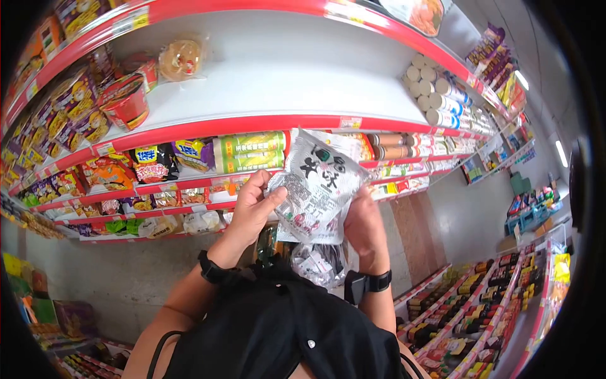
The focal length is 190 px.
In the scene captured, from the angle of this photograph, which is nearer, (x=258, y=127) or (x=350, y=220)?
(x=350, y=220)

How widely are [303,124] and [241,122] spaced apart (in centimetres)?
24.0

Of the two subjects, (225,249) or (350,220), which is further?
(350,220)

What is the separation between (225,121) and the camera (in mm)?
686

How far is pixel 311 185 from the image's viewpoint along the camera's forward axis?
0.906 feet

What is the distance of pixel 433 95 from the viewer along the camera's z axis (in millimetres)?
546

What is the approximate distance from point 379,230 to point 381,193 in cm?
139.2

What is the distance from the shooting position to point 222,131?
68.4 cm

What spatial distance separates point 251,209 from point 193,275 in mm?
160

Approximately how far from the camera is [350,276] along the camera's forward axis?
0.293 metres

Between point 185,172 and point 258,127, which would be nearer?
point 185,172

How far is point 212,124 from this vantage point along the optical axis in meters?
0.673

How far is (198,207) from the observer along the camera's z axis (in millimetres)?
1115

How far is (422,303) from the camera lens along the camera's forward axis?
100.0 cm

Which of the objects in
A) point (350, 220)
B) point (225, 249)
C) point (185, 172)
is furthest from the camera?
point (185, 172)

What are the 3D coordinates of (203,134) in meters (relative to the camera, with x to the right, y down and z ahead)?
(-0.320, -0.188, 0.661)

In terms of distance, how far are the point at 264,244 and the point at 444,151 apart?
4.179 feet

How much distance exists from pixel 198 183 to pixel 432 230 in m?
2.029

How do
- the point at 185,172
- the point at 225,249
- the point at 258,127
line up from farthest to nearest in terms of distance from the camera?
the point at 258,127, the point at 185,172, the point at 225,249

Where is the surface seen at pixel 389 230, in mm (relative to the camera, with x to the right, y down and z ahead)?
(894, 411, 1525)

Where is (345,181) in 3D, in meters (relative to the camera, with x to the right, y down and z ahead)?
(0.082, -0.005, 0.274)

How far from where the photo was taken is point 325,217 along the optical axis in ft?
0.961

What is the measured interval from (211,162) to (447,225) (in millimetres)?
2214
